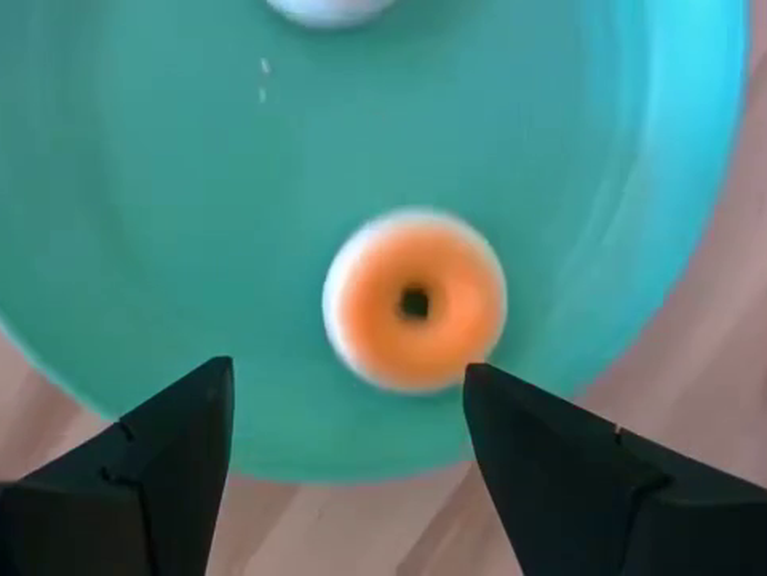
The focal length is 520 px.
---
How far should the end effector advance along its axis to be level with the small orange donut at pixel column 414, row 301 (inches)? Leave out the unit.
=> 1.4
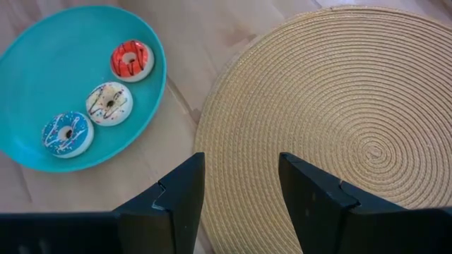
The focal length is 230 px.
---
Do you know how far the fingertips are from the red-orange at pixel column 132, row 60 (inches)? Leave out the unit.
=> 8.1
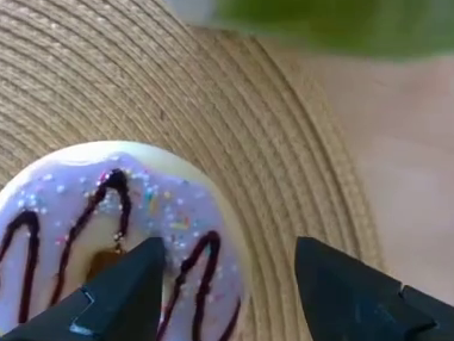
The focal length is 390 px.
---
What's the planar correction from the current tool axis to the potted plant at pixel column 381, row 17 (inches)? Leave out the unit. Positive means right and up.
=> 2.0, 2.6
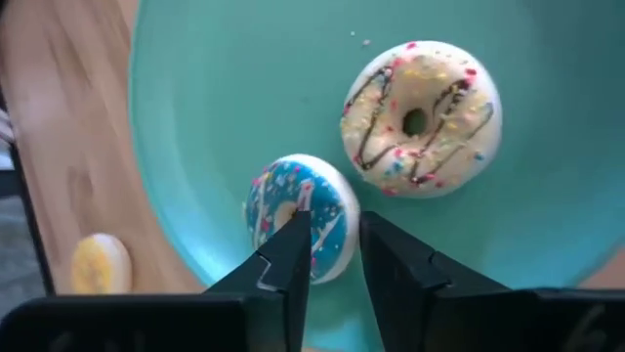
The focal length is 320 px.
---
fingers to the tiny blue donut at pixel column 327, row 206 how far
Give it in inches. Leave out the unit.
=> 0.4
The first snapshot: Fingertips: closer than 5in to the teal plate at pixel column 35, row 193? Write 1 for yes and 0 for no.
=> 1
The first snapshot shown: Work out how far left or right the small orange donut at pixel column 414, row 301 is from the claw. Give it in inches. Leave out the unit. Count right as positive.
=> 0.7
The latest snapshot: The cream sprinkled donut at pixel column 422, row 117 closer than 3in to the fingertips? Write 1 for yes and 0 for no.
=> 1
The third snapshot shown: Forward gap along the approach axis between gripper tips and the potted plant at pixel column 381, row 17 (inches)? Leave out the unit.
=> 1.9
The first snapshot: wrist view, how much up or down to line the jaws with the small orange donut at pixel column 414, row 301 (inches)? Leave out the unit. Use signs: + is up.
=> 0.2
